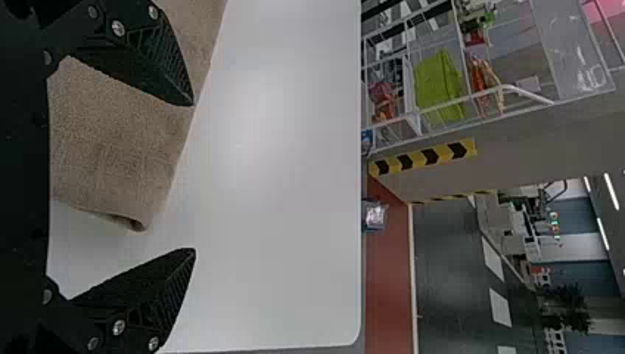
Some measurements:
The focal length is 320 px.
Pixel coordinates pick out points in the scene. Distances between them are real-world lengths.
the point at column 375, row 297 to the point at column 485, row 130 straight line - 1.50 m
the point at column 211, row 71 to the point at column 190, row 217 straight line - 0.18 m
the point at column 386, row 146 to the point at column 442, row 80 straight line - 0.52 m
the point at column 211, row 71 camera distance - 0.39 m
